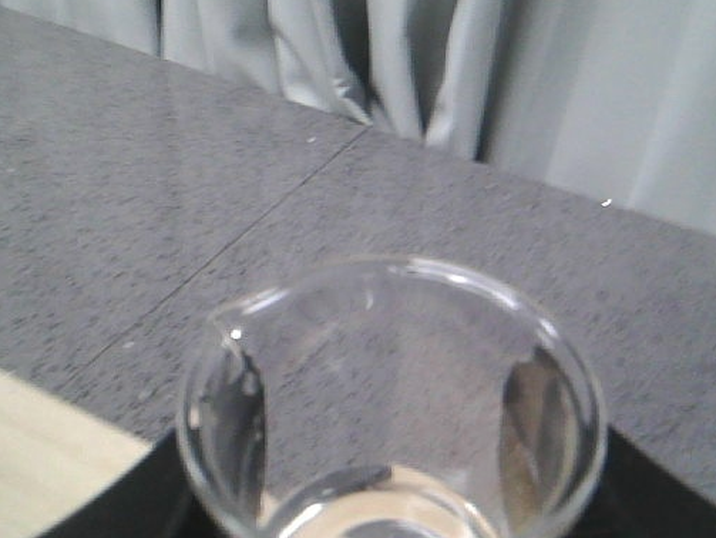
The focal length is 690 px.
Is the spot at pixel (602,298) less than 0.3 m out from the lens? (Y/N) N.
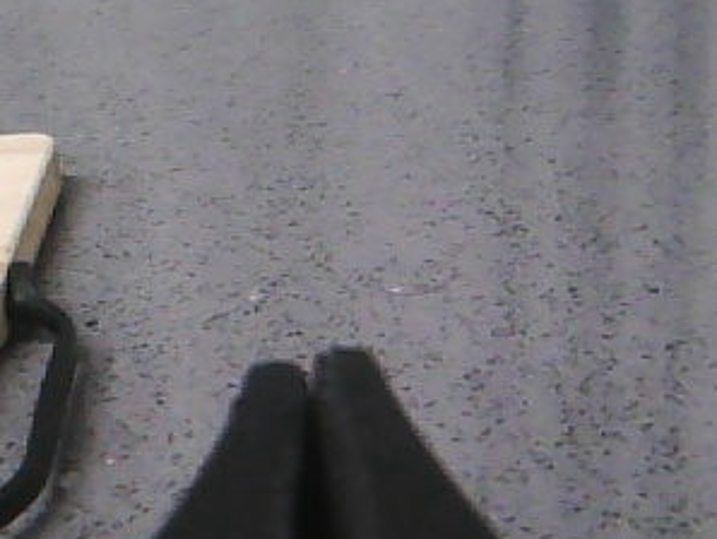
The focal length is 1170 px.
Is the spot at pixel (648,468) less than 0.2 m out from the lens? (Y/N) N.
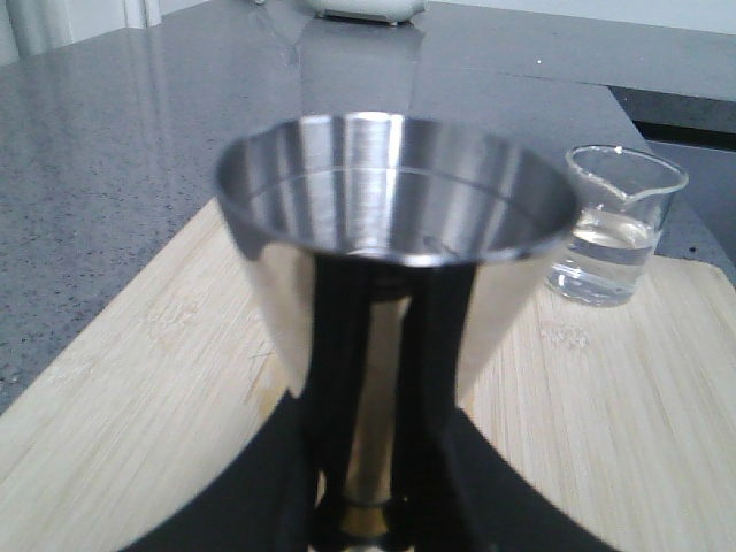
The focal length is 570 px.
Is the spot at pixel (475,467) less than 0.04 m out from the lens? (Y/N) N.
